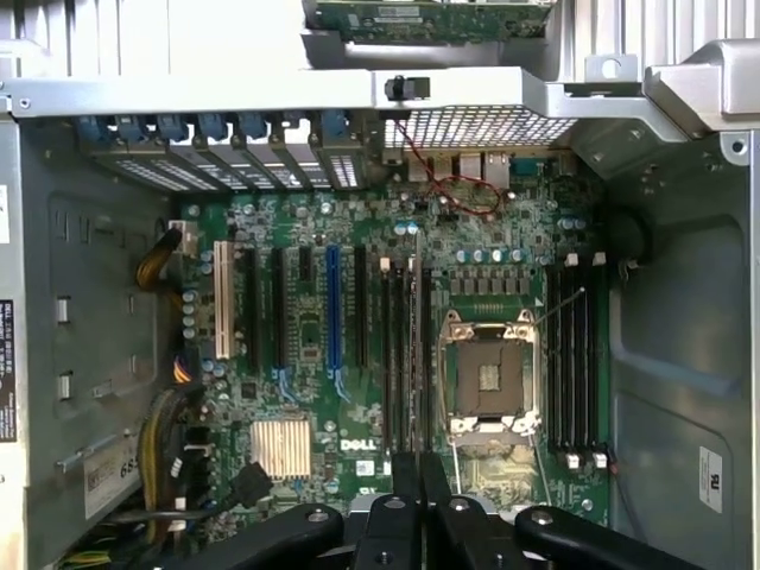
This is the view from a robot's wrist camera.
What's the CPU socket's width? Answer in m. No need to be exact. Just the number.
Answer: 0.08
